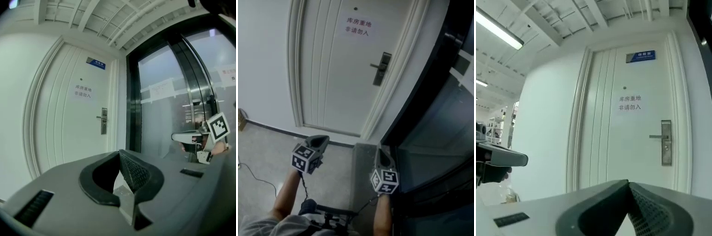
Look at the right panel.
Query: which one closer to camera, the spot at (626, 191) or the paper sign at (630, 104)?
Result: the spot at (626, 191)
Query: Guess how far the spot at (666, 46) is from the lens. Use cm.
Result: 88.2 cm
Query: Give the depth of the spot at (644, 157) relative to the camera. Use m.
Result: 0.747 m
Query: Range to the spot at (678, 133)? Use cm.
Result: 63.1 cm
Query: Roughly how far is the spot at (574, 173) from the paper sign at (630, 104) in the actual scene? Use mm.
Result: 793 mm
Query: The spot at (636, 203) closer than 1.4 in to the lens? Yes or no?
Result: no
